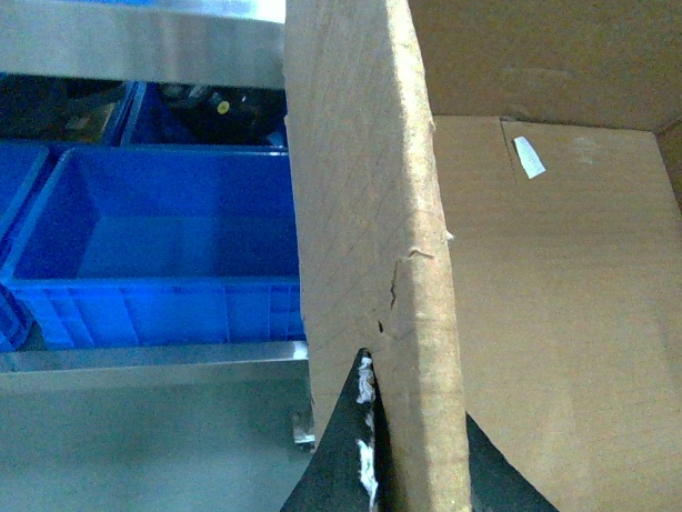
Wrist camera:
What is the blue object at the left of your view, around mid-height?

An empty plastic bin

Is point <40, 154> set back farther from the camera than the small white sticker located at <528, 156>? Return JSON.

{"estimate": true}

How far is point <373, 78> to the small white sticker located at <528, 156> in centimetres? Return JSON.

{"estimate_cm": 27.2}

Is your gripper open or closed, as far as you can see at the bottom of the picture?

Open, around the cardboard wall

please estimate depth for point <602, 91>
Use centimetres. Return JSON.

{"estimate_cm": 30.6}

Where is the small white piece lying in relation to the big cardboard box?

It is inside the cardboard box, on the bottom.

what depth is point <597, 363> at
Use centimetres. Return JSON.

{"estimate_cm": 27.9}

